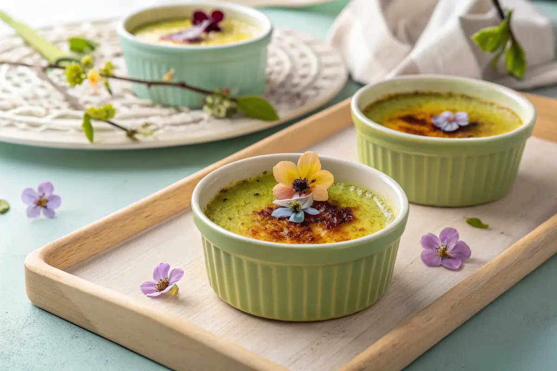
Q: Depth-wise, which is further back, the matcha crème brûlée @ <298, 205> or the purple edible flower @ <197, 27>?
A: purple edible flower
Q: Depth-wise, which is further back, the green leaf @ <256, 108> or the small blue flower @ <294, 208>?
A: green leaf
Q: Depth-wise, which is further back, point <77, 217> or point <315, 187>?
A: point <77, 217>
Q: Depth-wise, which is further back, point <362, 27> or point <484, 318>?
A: point <362, 27>
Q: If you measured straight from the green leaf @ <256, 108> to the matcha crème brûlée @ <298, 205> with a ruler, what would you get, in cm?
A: 18.0
